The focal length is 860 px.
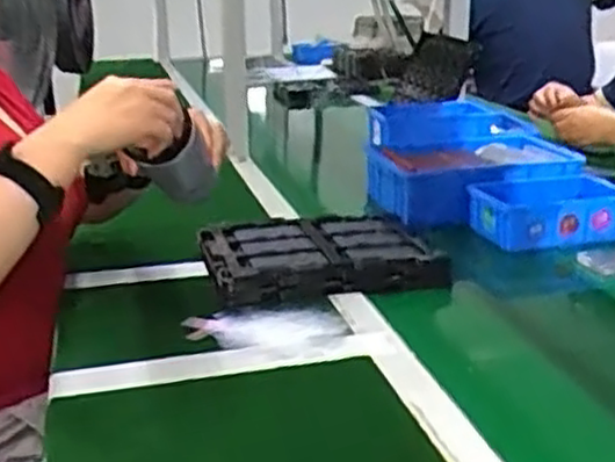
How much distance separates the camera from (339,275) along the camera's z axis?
3.339ft

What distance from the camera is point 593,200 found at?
3.826 ft

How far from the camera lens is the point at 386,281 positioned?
3.315 feet

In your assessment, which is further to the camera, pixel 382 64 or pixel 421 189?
pixel 382 64

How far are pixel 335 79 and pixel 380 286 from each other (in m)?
1.476

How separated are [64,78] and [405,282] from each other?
1.766m

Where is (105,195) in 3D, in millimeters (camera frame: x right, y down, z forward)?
(-261, -45, 1114)

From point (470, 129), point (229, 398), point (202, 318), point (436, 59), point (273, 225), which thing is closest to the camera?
point (229, 398)

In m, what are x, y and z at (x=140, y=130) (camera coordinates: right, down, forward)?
(-0.154, -0.093, 0.802)

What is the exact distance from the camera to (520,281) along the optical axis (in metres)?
1.180

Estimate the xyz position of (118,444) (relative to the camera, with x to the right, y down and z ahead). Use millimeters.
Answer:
(-160, 180, 723)

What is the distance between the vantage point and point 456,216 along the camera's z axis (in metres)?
1.252

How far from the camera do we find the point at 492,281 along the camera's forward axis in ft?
3.829

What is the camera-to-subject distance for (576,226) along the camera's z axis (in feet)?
3.860

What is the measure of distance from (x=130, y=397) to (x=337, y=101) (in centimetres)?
150.1

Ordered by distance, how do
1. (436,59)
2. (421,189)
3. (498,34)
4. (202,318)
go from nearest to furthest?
1. (202,318)
2. (421,189)
3. (436,59)
4. (498,34)

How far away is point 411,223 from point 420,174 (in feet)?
0.250

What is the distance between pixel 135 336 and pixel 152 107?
255mm

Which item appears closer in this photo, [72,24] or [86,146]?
[86,146]

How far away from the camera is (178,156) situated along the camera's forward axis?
2.950ft

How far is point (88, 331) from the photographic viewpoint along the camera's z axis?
0.954 metres

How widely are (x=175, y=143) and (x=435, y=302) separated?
1.248 feet

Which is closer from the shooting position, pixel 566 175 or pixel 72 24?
pixel 566 175
